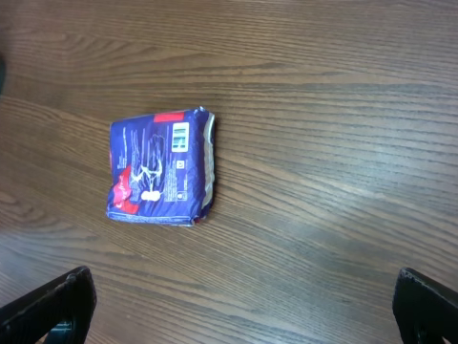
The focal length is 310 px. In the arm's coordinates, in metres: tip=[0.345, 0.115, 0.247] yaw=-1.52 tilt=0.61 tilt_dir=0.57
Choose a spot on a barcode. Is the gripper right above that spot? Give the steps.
Barcode: pixel (180, 127)
Spot straight below the gripper: (321, 223)
Gap right in the picture ≈ -0.143 m
Gap up in the picture ≈ 0.103 m
Picture right, in the arm's axes = (cos(yaw), sin(yaw)) = (cos(-1.52), sin(-1.52)) = (0.051, -0.999)
Picture up, in the arm's axes = (-sin(yaw), cos(yaw)) = (0.999, 0.051)
Move = gap right * picture right + gap up * picture up = -0.143 * (0.051, -0.999) + 0.103 * (0.999, 0.051) = (0.096, 0.148) m
Goal = tip + move = (0.345, 0.115) + (0.096, 0.148) = (0.441, 0.263) m
Distance to move = sqrt(0.096^2 + 0.148^2) = 0.176 m
Lined up (within 0.02 m)? 0.176 >= 0.02, so no
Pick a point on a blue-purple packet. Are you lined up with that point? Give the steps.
Blue-purple packet: pixel (161, 142)
Spot straight below the gripper: (321, 223)
Gap right in the picture ≈ -0.166 m
Gap up in the picture ≈ 0.088 m
Picture right, in the arm's axes = (cos(yaw), sin(yaw)) = (cos(-1.52), sin(-1.52)) = (0.051, -0.999)
Picture up, in the arm's axes = (-sin(yaw), cos(yaw)) = (0.999, 0.051)
Move = gap right * picture right + gap up * picture up = -0.166 * (0.051, -0.999) + 0.088 * (0.999, 0.051) = (0.079, 0.170) m
Goal = tip + move = (0.345, 0.115) + (0.079, 0.170) = (0.424, 0.285) m
Distance to move = sqrt(0.079^2 + 0.170^2) = 0.187 m
Lined up (within 0.02 m)? 0.187 >= 0.02, so no
